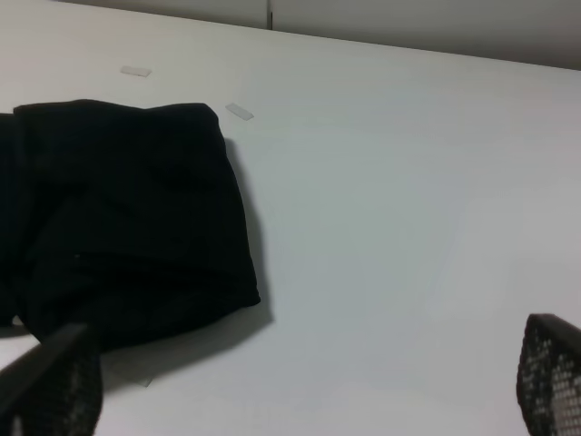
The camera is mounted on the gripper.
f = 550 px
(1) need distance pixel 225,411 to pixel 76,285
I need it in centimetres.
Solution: ~11.3 cm.
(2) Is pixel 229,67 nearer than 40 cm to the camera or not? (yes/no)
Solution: No.
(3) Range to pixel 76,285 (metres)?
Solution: ~0.308 m.
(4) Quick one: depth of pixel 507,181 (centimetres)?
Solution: ~49.5 cm.
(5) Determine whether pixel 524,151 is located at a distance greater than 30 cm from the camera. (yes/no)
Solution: Yes.
